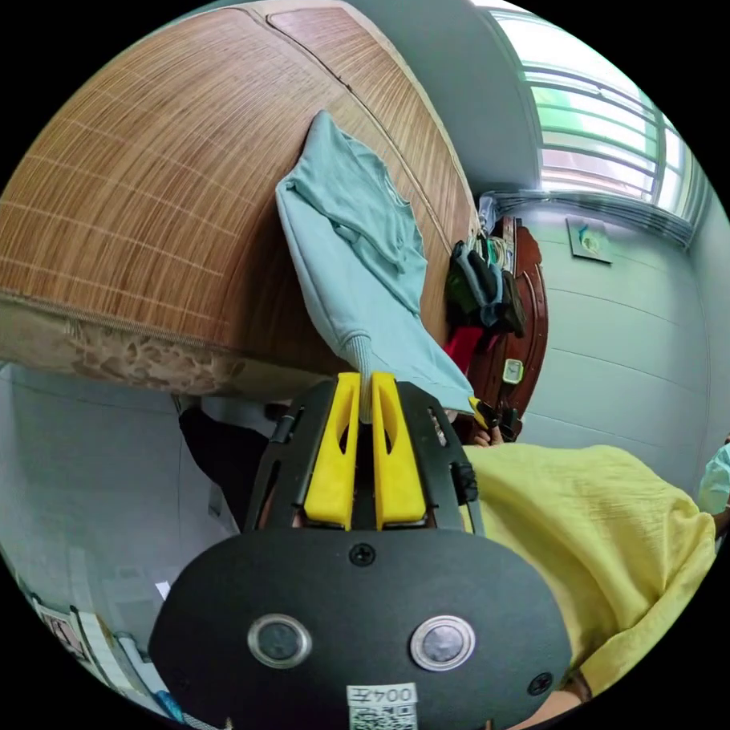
Which is the far one, the light blue sweatshirt seen at (358, 250) or the point at (486, 330)? Answer in a sentence. Comparing the light blue sweatshirt seen at (358, 250) with the point at (486, 330), the object at greater depth is the point at (486, 330).
Which is the far one, the point at (282, 314) or the point at (180, 269)? Answer in a sentence. Comparing the point at (282, 314) with the point at (180, 269), the object at greater depth is the point at (282, 314).
Which is the far one, the point at (440, 318) or the point at (246, 249)? Answer in a sentence. Comparing the point at (440, 318) with the point at (246, 249), the object at greater depth is the point at (440, 318).
How far is the point at (469, 356) away from the light blue sweatshirt seen at (358, 250)? Give it in inches. Answer in a sentence. The Euclidean distance from the point at (469, 356) to the light blue sweatshirt seen at (358, 250) measures 50.4 in.
